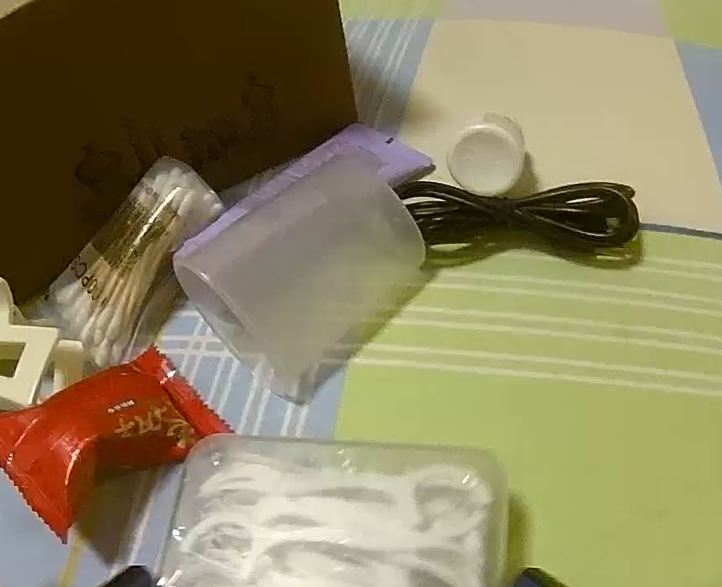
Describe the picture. A frosted plastic cup, a pack of cotton swabs, a red wrapped packet, a coiled black cable, a small white round object, a clear box of white items and a dark box lie on a patterned cloth.
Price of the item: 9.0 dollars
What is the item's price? The item's price is 9.0 dollars.
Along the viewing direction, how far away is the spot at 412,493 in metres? 0.146
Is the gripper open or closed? It looks open.
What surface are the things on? They are on a patterned cloth with green, blue and cream patches and white stripes.
